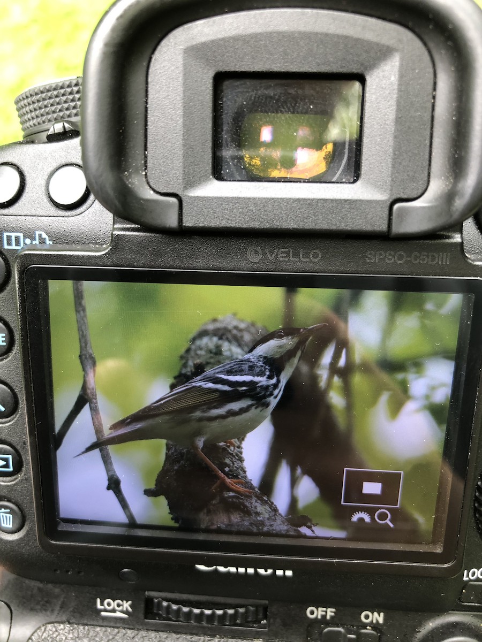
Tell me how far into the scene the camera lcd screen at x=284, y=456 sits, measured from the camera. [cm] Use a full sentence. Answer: The estimated depth of the camera lcd screen at x=284, y=456 from the camera is 12.8 cm.
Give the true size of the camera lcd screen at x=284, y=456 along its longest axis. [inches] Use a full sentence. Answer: In real life, the camera lcd screen at x=284, y=456 is about 2.7 in long.
